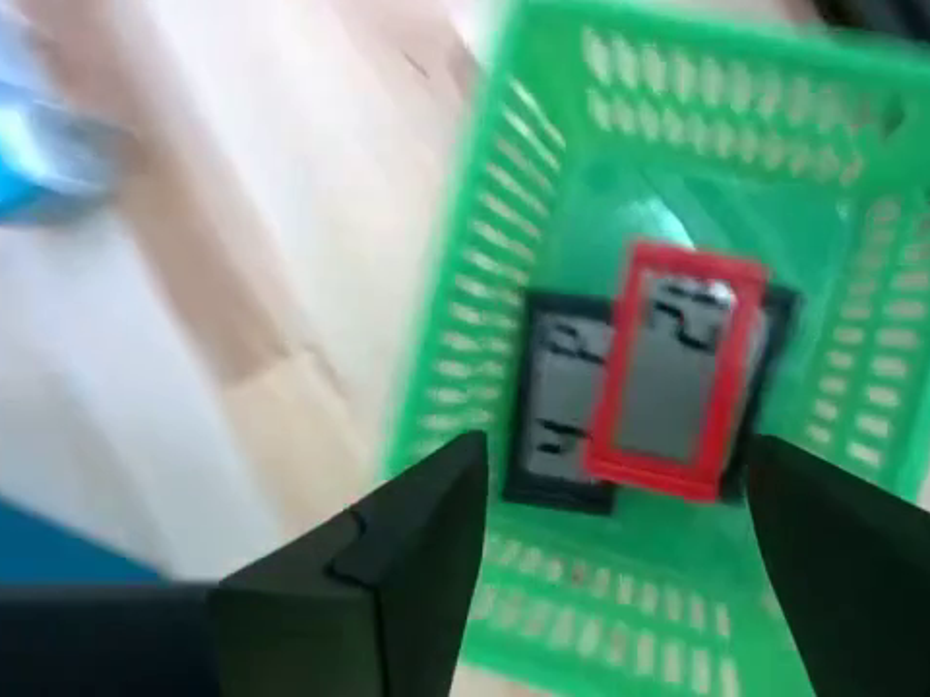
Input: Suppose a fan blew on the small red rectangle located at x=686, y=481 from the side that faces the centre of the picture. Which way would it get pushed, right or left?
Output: right
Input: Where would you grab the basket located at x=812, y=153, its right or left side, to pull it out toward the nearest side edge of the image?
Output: right
